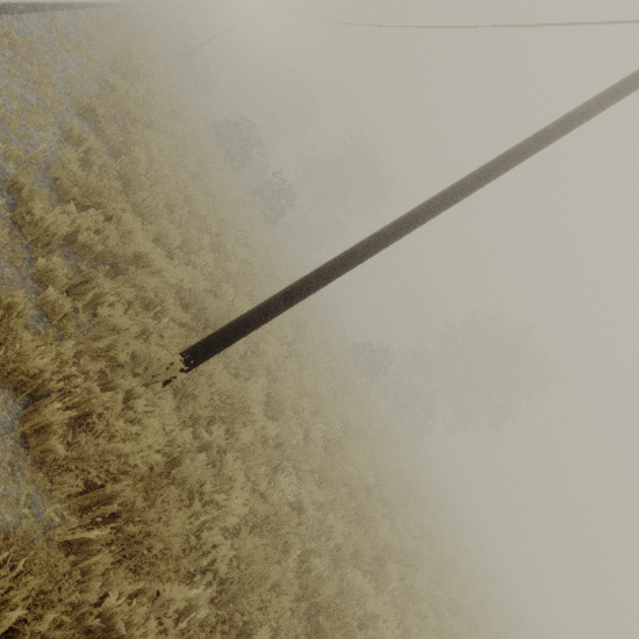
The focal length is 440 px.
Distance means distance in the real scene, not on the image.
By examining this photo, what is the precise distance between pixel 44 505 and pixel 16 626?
1000 mm

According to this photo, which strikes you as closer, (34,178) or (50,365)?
(50,365)

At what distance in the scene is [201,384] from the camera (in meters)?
6.44

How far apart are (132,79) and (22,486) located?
16783mm

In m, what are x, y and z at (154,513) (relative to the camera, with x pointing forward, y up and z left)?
(4.42, -1.82, 1.55)

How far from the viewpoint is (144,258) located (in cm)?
752

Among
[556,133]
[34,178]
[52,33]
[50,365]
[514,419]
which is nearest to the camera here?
[50,365]

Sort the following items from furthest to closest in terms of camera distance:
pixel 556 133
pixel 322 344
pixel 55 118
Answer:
pixel 322 344
pixel 55 118
pixel 556 133

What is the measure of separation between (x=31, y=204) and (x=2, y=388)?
8.10 ft

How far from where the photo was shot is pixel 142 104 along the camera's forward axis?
14.3 metres

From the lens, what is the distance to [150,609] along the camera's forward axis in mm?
4013

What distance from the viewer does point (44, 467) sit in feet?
12.6

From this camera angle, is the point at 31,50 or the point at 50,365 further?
the point at 31,50

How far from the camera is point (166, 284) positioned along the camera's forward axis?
7.89 meters

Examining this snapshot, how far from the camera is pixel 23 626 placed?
2.72m

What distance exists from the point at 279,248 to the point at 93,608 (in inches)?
926

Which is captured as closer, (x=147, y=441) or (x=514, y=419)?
(x=147, y=441)

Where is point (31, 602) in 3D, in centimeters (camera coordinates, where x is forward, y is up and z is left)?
(278, -162, 165)

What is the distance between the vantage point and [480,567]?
1007 inches

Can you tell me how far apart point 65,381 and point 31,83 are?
6546 mm
